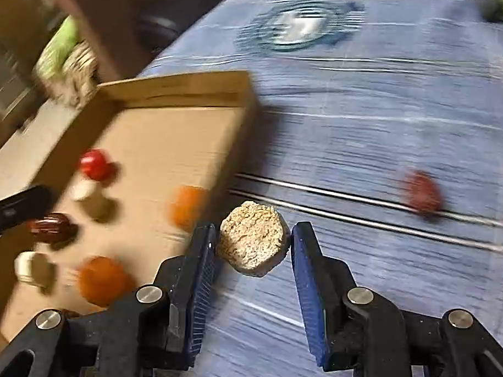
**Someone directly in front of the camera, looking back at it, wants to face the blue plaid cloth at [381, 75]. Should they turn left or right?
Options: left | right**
left

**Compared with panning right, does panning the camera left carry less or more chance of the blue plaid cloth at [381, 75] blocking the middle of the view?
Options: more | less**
less

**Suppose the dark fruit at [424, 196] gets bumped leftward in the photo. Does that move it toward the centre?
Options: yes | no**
yes

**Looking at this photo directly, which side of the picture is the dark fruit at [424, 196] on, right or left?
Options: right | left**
right

